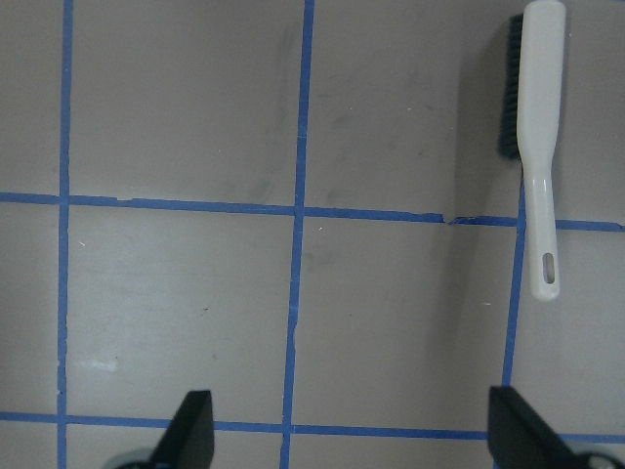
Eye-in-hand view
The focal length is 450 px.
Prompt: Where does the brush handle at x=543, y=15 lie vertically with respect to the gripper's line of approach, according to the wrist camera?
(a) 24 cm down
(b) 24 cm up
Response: b

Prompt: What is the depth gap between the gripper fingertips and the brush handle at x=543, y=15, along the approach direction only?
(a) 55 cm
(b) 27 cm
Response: b

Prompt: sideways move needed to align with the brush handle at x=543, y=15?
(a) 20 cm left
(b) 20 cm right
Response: b

